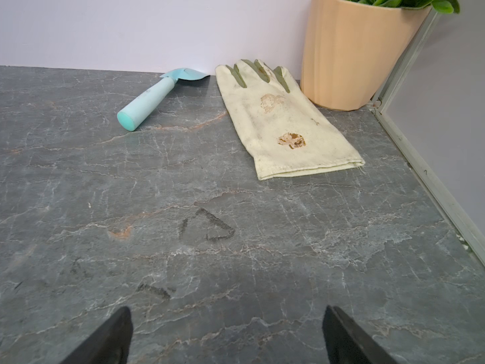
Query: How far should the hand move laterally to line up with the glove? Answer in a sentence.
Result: I need to move sideways to line up with the glove, and the move is 0.081 metres to the right.
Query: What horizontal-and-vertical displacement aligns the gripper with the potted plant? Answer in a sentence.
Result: Lining up the fingers on the potted plant means moving them 0.147 metres to the right and 0.126 metres up.
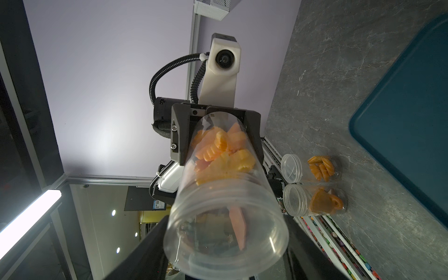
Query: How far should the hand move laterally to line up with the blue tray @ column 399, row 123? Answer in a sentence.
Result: I need to move sideways to line up with the blue tray, and the move is 0.305 metres to the right.
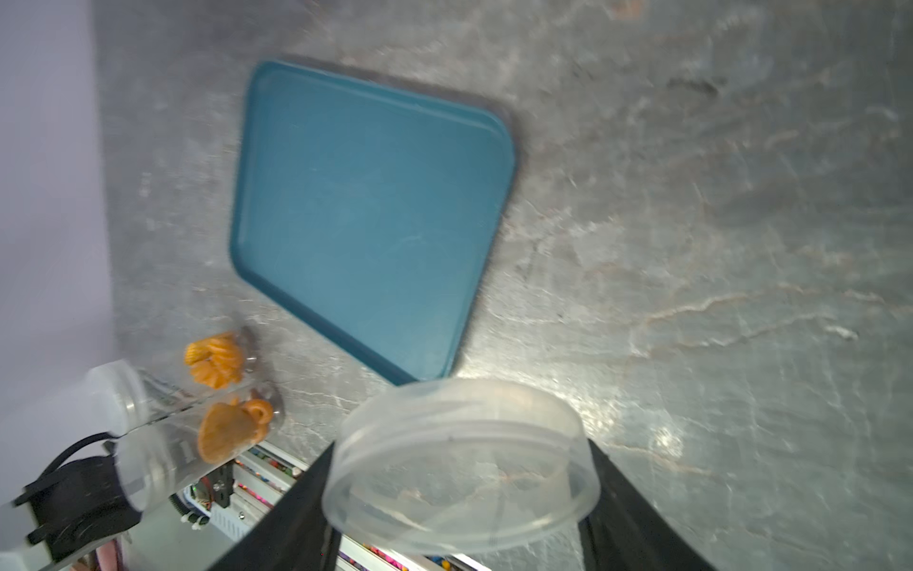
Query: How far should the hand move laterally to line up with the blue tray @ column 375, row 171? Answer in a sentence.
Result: I need to move sideways to line up with the blue tray, and the move is 0.076 metres to the left.
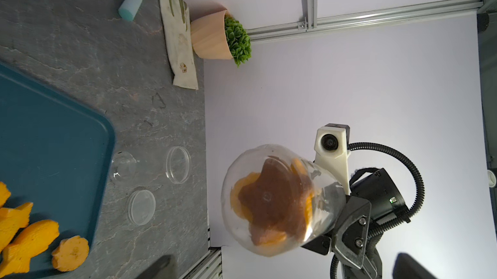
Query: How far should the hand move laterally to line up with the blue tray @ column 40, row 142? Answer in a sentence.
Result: I need to move sideways to line up with the blue tray, and the move is 0.304 metres to the left.
